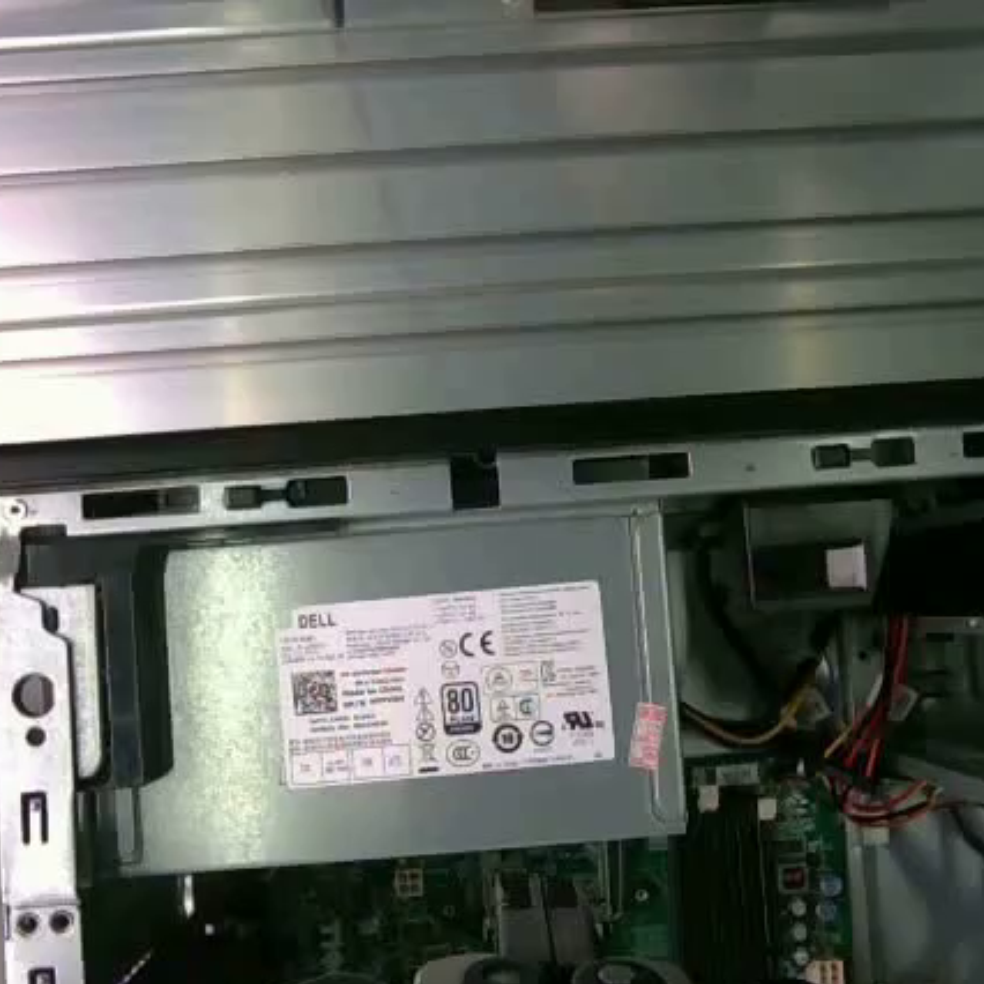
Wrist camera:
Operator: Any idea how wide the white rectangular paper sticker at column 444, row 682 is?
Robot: Roughly 4.2 centimetres.
